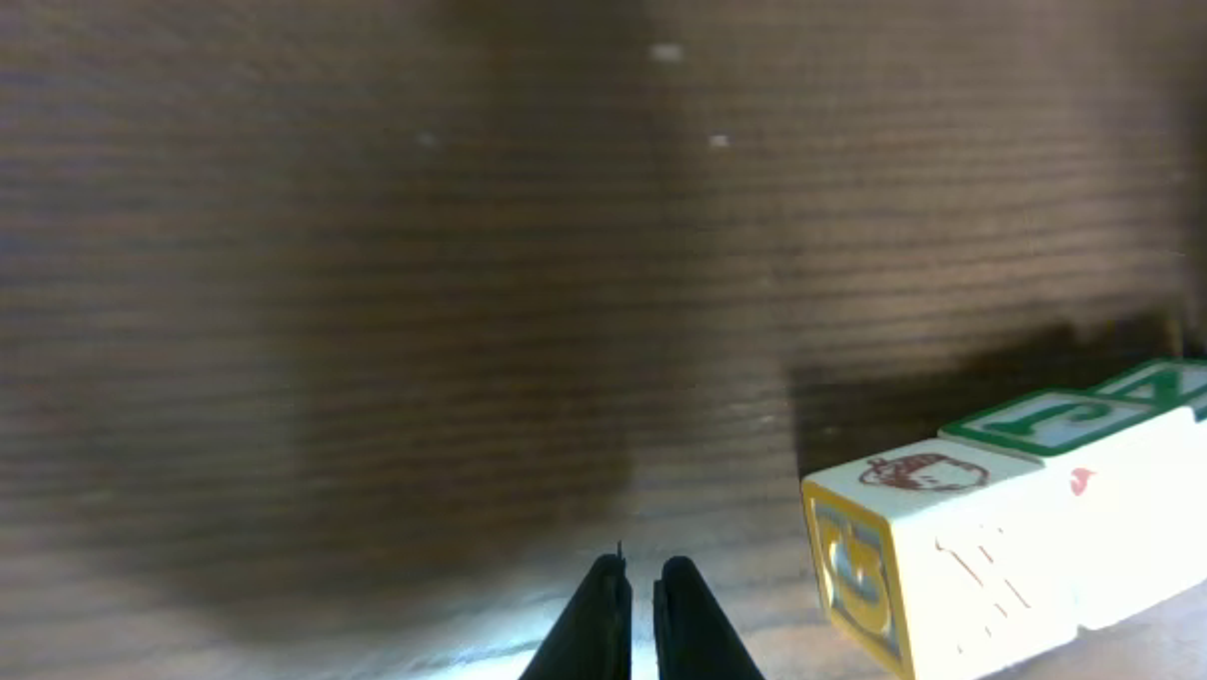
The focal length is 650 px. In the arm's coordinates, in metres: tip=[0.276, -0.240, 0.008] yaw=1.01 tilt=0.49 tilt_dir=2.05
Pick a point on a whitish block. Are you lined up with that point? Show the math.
Whitish block: at (934, 517)
Spot straight below the gripper: (606, 544)
Gap right in the picture ≈ 0.044 m
Gap up in the picture ≈ 0.010 m
Picture right, in the arm's axes = (cos(yaw), sin(yaw)) = (cos(1.01), sin(1.01)) = (0.532, 0.847)
Picture up, in the arm's axes = (-sin(yaw), cos(yaw)) = (-0.847, 0.532)
Move = gap right * picture right + gap up * picture up = 0.044 * (0.532, 0.847) + 0.010 * (-0.847, 0.532) = (0.015, 0.043) m
Goal = tip + move = (0.276, -0.240) + (0.015, 0.043) = (0.291, -0.197) m
Distance to move = sqrt(0.015^2 + 0.043^2) = 0.046 m
Lined up (within 0.02 m)? 0.046 >= 0.02, so no
